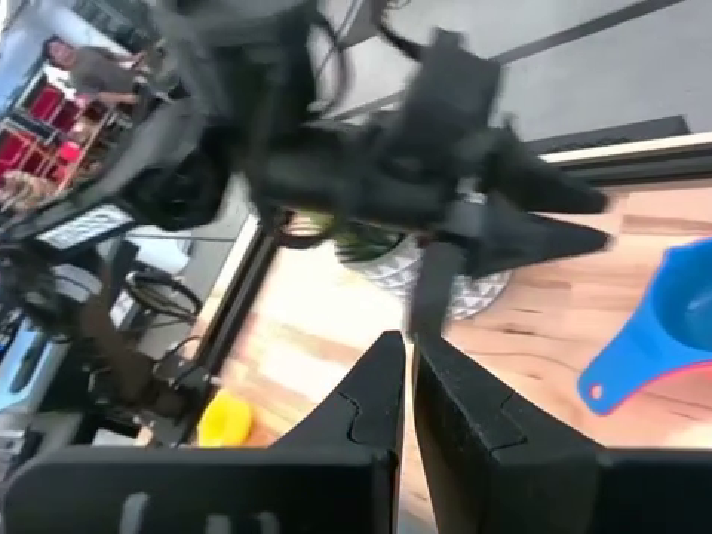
1. Let me know the depth of the spot at (496, 171). Round it.
29 centimeters
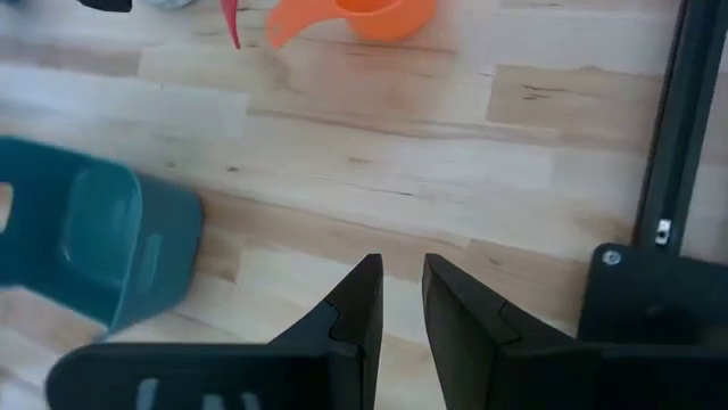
2. Let me know the depth of the spot at (544, 92). Round it.
27 centimeters
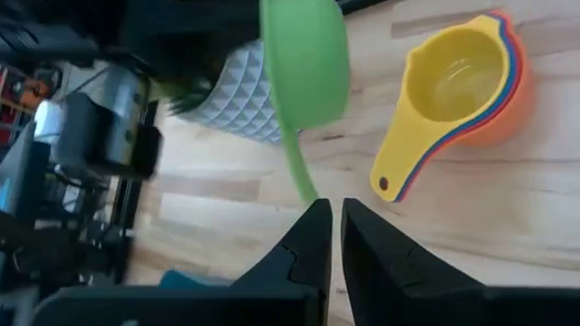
3. Let me know the depth of the spot at (425, 271). Round it.
6 centimeters
